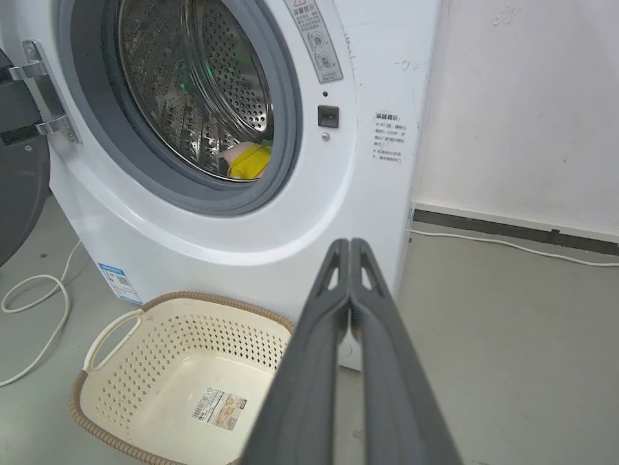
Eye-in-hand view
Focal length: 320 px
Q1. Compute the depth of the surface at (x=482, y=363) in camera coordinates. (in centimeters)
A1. Roughly 59.7cm from the viewpoint.

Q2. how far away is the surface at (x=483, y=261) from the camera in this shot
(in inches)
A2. That's 31.8in.

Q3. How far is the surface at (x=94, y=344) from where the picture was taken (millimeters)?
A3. Close to 507mm.

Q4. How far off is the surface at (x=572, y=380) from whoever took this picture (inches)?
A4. Somewhere near 21.6in.

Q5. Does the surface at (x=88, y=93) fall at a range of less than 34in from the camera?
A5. yes

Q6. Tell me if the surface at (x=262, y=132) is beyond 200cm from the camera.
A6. no

